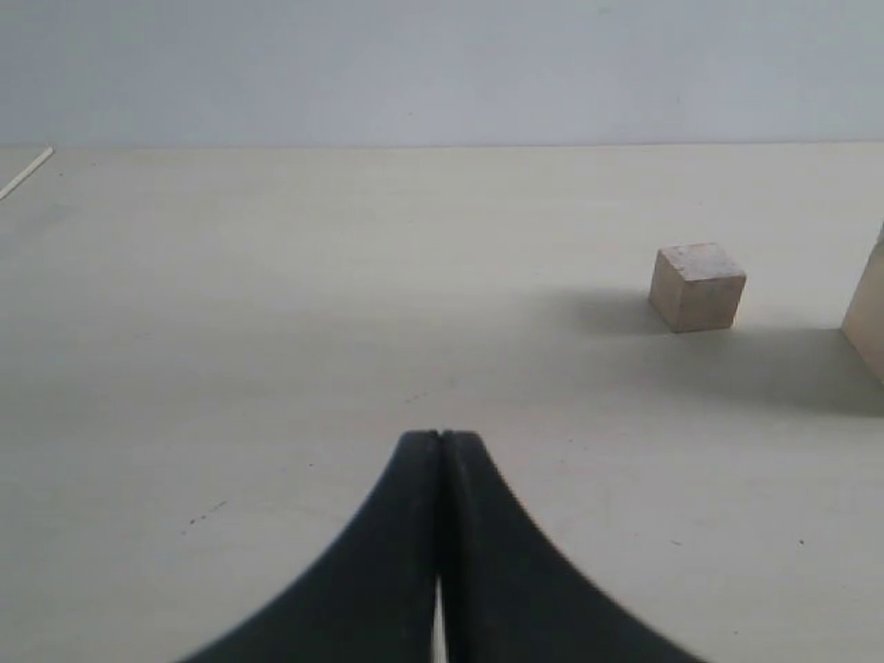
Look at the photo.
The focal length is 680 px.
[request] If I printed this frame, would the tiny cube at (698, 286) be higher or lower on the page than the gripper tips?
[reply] Higher
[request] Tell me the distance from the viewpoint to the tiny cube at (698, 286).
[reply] ~410 mm
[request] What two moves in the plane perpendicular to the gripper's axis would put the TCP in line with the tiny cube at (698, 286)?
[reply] Right 153 mm / down 64 mm
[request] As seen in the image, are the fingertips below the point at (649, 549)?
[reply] No
